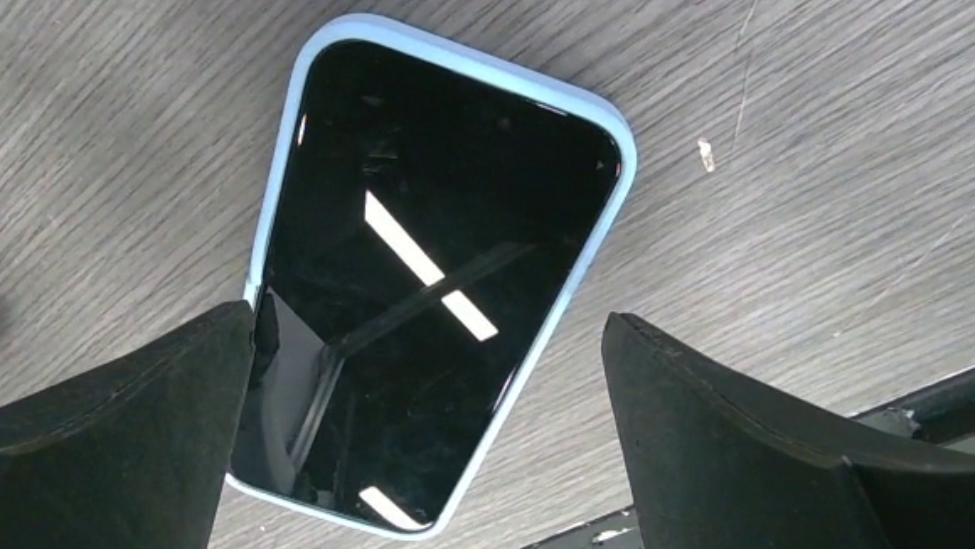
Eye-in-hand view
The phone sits 14.6 centimetres from the camera.
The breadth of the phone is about 7.5 centimetres.
